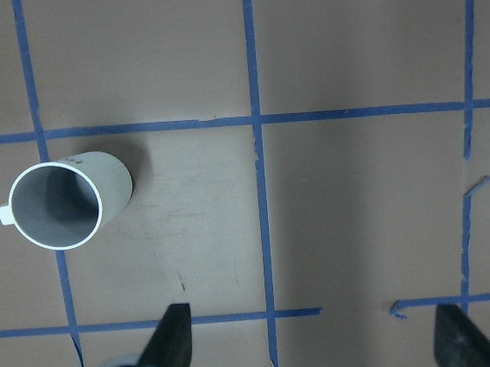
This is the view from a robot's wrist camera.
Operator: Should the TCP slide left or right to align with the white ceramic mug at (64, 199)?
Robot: Left, no doubt.
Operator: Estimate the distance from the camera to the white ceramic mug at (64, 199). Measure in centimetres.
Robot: I'd estimate 43.2 centimetres.
